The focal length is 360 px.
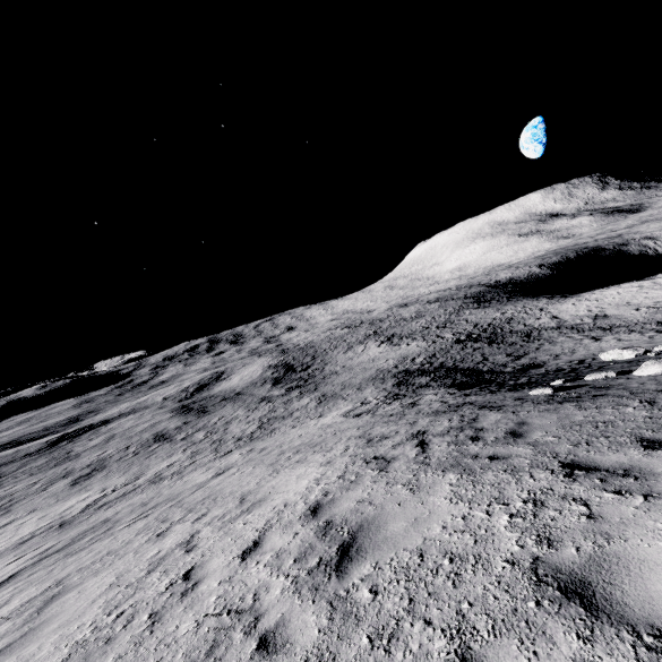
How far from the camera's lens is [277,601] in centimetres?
406

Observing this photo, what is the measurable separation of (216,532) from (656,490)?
23.2 ft

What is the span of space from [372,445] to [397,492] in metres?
4.10

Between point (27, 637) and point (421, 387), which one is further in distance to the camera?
point (421, 387)

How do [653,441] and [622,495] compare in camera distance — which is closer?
[622,495]

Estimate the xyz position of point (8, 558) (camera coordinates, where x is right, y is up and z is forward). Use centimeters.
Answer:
(-1313, -931, 1475)

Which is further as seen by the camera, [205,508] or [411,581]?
[205,508]

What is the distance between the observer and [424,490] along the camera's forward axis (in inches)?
214

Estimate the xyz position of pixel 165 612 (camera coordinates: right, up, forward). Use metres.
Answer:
(-2.16, -3.70, 4.75)

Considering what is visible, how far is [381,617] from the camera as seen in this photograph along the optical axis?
3.26m

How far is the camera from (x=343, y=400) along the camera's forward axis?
98.4ft

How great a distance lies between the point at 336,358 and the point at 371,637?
57.9 m

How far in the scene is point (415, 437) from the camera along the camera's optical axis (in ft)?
29.5

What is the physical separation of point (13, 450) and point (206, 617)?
73.1m

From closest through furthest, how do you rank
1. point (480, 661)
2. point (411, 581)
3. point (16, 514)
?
point (480, 661), point (411, 581), point (16, 514)

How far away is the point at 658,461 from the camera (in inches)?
165

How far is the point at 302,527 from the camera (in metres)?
5.73

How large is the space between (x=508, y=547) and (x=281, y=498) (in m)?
5.29

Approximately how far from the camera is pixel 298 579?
14.2 feet

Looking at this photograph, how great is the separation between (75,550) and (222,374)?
70.1 metres

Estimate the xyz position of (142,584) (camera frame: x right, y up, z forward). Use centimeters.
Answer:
(-317, -427, 608)

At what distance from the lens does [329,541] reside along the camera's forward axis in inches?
196

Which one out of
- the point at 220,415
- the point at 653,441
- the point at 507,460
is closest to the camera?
the point at 653,441
